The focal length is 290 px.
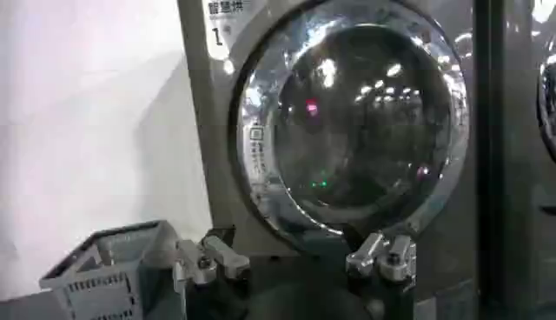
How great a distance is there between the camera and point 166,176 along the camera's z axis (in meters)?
1.159

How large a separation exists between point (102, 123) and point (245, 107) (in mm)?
808

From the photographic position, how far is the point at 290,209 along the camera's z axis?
57.8cm

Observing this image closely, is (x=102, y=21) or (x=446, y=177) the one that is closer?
(x=446, y=177)

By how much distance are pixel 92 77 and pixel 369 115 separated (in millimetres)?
1002

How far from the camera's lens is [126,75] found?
42.37 inches

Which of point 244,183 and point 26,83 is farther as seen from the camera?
point 26,83

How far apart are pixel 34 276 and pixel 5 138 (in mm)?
527

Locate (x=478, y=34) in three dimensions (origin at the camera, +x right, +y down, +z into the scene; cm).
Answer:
(51.1, -33.1, 72.8)

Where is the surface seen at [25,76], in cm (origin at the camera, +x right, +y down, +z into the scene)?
(-88.9, -30.4, 100.0)

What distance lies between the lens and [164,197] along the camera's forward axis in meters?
1.167

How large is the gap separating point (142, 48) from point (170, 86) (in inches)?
6.59

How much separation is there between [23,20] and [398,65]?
122.3 centimetres

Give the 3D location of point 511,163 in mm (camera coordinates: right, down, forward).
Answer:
(614, -2, 751)

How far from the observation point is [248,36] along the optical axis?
535mm

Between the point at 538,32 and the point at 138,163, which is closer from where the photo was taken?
the point at 538,32

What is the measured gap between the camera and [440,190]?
2.165 feet

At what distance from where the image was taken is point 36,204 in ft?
3.467

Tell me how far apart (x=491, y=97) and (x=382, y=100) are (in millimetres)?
348

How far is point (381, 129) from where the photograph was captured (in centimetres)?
65.2

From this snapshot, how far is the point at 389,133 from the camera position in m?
0.657
